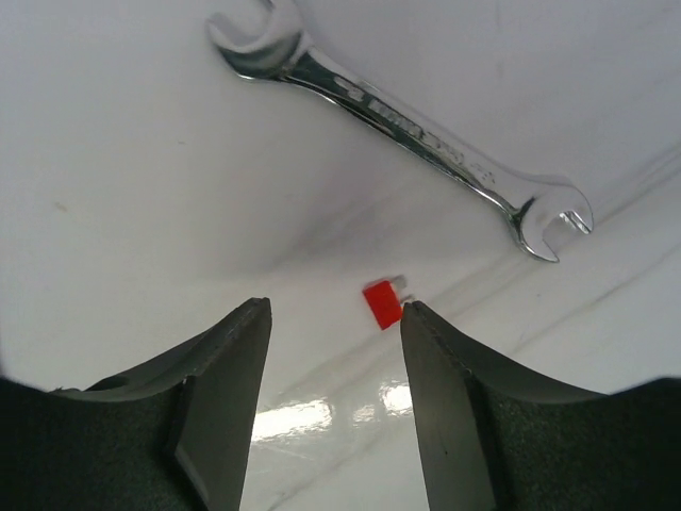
The point at (135, 162) appears at a camera distance of 16.3 cm.
The estimated depth of the point at (250, 276) from the camera is 17.5 cm.
Looking through the camera, the point at (184, 200) is about 16.7 cm away.
The scene depth at the point at (53, 138) is 15.9 cm.
The point at (407, 141) lies at roughly 16.6 cm from the camera.
From the viewpoint of this photo, the point at (103, 119) is 15.9 cm away.
The distance from the camera to the point at (127, 333) is 17.6 cm.
